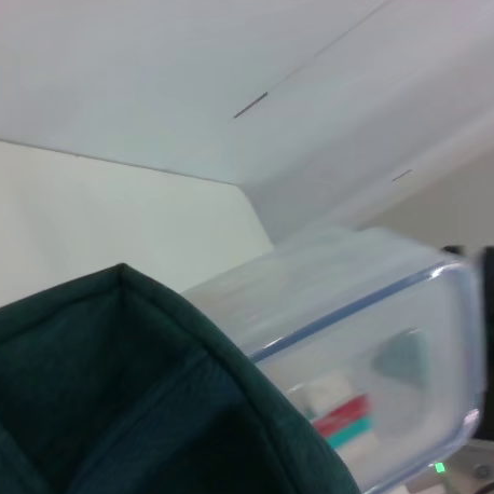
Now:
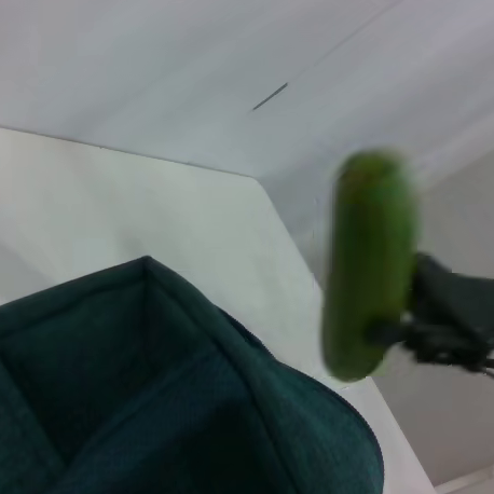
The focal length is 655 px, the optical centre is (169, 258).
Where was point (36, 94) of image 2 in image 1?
[7, 102]
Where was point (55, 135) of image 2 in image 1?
[29, 143]
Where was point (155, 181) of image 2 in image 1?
[133, 189]
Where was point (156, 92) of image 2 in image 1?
[132, 100]
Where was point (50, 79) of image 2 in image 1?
[21, 87]
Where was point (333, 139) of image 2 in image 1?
[316, 147]
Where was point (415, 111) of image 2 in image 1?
[398, 119]
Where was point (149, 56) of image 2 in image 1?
[123, 65]
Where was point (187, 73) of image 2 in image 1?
[163, 82]
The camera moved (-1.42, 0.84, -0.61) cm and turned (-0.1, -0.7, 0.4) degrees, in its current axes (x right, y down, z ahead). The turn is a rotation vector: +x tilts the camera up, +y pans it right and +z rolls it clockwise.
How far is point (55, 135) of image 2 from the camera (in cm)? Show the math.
In image 1: (29, 143)
Lens distortion: small
Corrected for the turn = (29, 143) rotated by (0.1, 0.7, -0.4) degrees = (37, 143)
Disparity in x = 37 − 55 = -18 px
Pixels from centre = 37 − 169 = -132 px
Depth = (focal length × move right − pixels from centre × move ahead) / disparity = (655 × (-1.42) − (-132) × (-0.61)) / (-18) = (-930.1 − 80.52) / (-18) = -1010.62 / (-18) = 56.1 cm
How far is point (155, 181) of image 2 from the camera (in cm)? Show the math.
In image 1: (133, 189)
Lens distortion: small
Corrected for the turn = (133, 189) rotated by (0.1, 0.7, -0.4) degrees = (141, 188)
Disparity in x = 141 − 155 = -14 px
Pixels from centre = 141 − 169 = -28 px
Depth = (focal length × move right − pixels from centre × move ahead) / disparity = (655 × (-1.42) − (-28) × (-0.61)) / (-14) = (-930.1 − 17.08) / (-14) = -947.18 / (-14) = 67.7 cm
